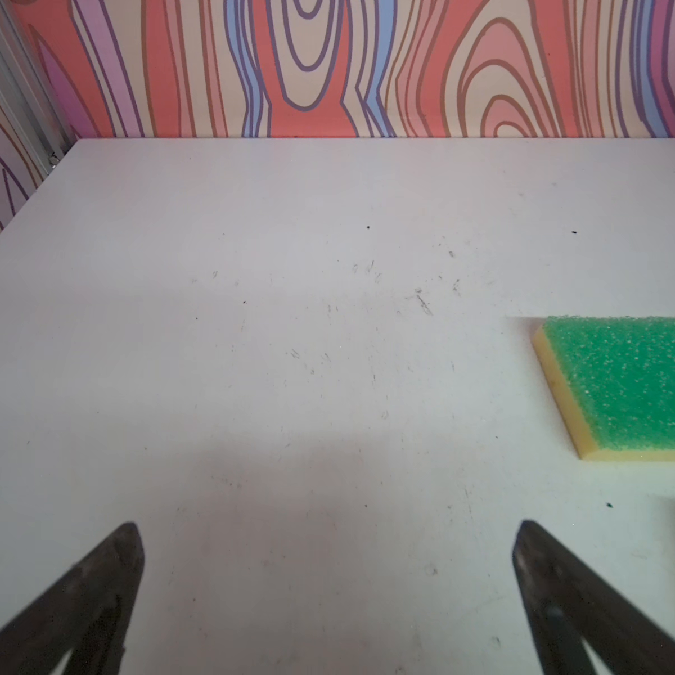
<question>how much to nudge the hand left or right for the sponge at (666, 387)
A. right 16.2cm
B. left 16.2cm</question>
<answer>A</answer>
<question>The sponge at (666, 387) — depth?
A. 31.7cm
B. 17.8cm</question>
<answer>B</answer>
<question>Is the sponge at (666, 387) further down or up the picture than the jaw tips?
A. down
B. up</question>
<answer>B</answer>
